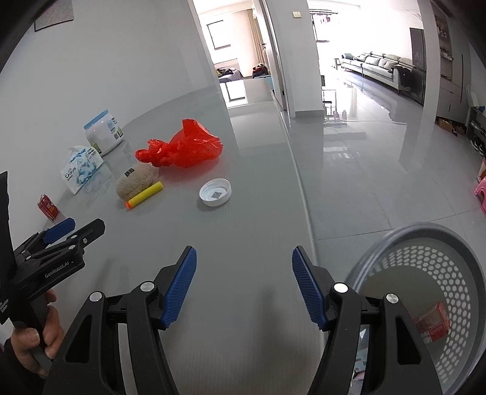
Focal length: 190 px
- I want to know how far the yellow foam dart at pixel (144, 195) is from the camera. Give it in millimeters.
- Depth: 272 mm.
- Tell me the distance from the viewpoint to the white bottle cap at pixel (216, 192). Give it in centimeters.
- Close to 23.5 cm.
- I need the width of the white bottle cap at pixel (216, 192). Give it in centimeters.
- About 4.1 cm, judging by the image.
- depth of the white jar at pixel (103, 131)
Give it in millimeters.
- 518 mm.
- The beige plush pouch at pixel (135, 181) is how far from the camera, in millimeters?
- 264 mm or so.
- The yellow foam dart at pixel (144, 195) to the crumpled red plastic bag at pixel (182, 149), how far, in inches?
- Roughly 3.8 in in a straight line.
